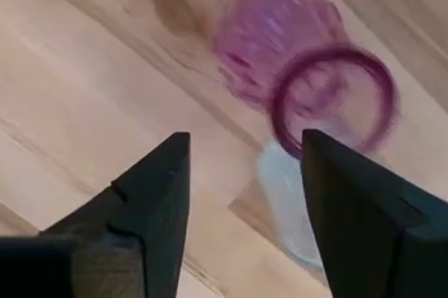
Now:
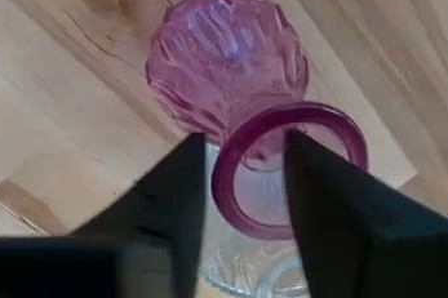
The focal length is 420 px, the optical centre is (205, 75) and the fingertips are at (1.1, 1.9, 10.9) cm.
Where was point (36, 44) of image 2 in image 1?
[130, 64]
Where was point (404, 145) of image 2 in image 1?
out of view
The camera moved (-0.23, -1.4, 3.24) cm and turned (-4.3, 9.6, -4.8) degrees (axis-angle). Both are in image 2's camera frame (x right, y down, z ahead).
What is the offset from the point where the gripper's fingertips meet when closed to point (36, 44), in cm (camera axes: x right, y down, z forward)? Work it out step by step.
Match in image 1: (130, 64)
Lens distortion: small
With the camera's turn undone = (130, 64) rotated by (4.3, -9.6, 4.8) degrees = (56, 21)
Disparity in y = 21 − 44 = -23 px
Pixels from centre = 21 − 75 = -54 px
Depth = (focal length × move down − pixels from centre × move ahead) ÷ disparity = (420 × (-1.4) − (-54) × 3.24) ÷ (-23) = (-588 − (-174.96)) ÷ (-23) = -413.04 ÷ (-23) = 18.0 cm
Right of the camera = (x − centre x) × depth ÷ focal length = (36 − 205) × 18.0 ÷ 420 = -7.2 cm
Down from the camera = (y − centre y) × depth ÷ focal length = (44 − 75) × 18.0 ÷ 420 = -1.3 cm
From the fingertips = (right, down, depth) − fingertips = (-7.2, -1.3, 18.0) − (1.1, 1.9, 10.9) = (-8.3, -3.2, 7.1) cm
If I closed now, would that point be between the fingertips? no
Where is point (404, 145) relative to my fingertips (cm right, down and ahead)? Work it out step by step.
Match in image 1: out of view, so can't triangulate
Depth ≈ 24.3 cm
Right of the camera = (x − centre x) × depth ÷ focal length = (404 − 205) × 24.3 ÷ 420 = 11.5 cm
Down from the camera = (y − centre y) × depth ÷ focal length = (145 − 75) × 24.3 ÷ 420 = 4.0 cm
From the fingertips = (right, down, depth) − fingertips = (11.5, 4.0, 24.3) − (1.1, 1.9, 10.9) = (10.4, 2.1, 13.4) cm
If I closed now, would that point be between the fingertips? no
